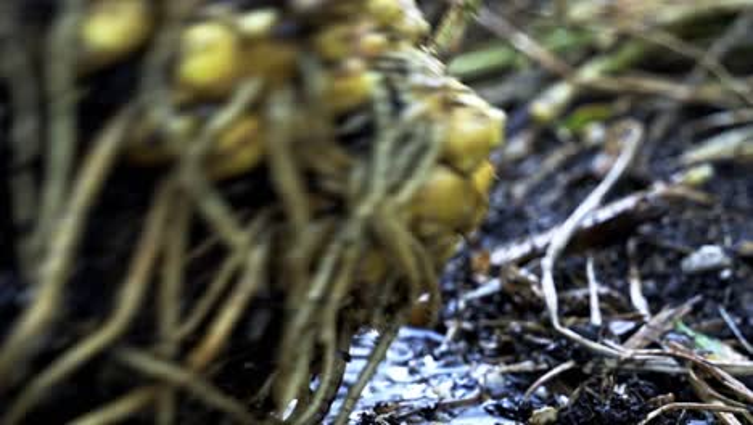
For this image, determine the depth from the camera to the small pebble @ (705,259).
The camera sees the small pebble @ (705,259) at a depth of 40.9 cm.

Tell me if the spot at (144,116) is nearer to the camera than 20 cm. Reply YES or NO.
NO

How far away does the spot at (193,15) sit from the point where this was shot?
In camera coordinates, the spot at (193,15) has a depth of 26.7 cm.

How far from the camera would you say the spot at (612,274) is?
The estimated depth of the spot at (612,274) from the camera is 41.1 cm.

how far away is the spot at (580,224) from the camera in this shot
The photo places the spot at (580,224) at a depth of 41.9 cm.

